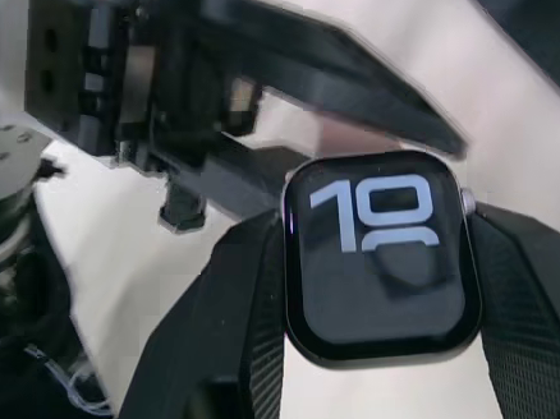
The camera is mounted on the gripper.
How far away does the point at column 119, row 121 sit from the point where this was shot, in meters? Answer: 0.126 m, roughly.
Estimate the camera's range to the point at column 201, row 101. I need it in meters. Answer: About 0.129 m.
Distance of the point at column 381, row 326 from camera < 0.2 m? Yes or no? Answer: yes
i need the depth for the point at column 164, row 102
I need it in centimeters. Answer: That's 12.8 cm.
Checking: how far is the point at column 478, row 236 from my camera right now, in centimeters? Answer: Approximately 8.9 cm.
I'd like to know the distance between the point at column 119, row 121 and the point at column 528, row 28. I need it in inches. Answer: It's about 6.3 in.
